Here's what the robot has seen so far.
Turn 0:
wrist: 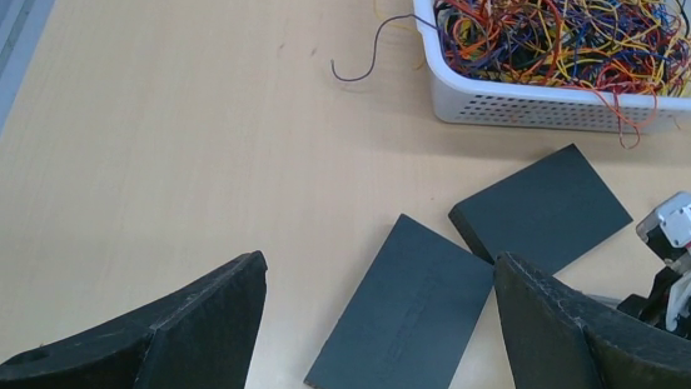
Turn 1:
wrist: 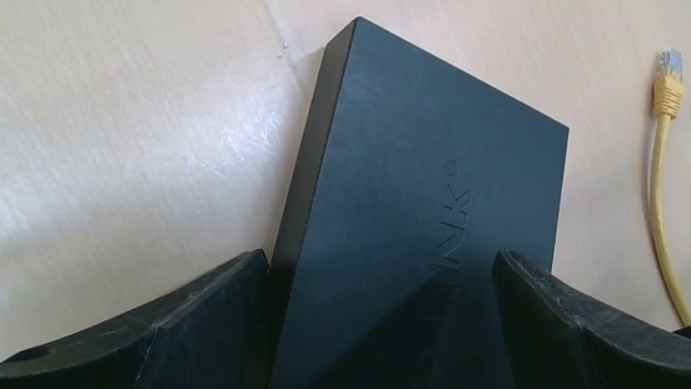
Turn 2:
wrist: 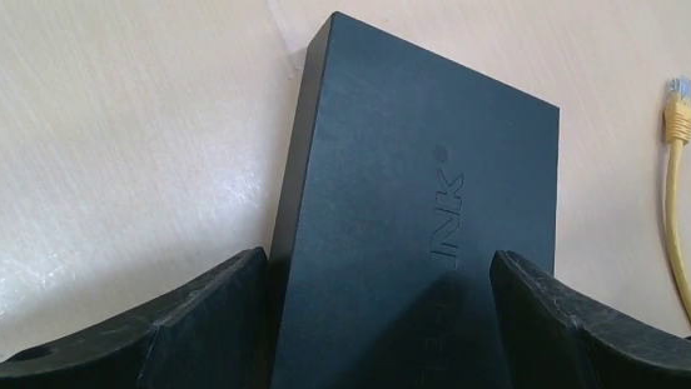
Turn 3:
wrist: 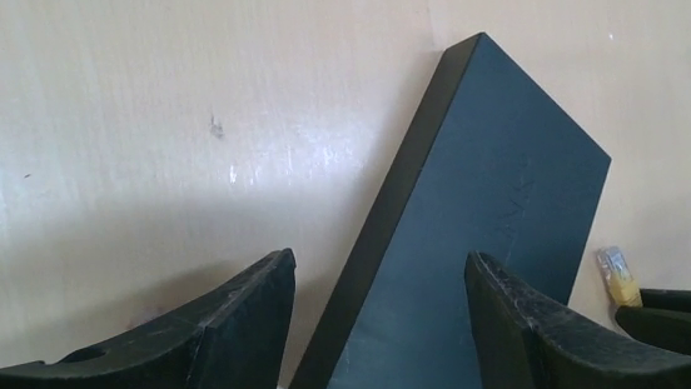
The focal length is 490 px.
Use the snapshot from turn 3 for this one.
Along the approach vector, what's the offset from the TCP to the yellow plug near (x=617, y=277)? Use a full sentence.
The forward distance from the fingertips along the gripper's axis to the yellow plug near (x=617, y=277) is 6 cm.
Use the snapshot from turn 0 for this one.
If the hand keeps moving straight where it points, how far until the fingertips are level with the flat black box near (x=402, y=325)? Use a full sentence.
Measured along the approach axis, the fingertips are short of the flat black box near (x=402, y=325) by 9 cm.
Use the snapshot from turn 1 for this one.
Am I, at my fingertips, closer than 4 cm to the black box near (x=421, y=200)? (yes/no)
yes
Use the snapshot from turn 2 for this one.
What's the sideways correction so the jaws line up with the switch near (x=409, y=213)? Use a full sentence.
To line the gripper up with the switch near (x=409, y=213), it needs to move 1 cm right.
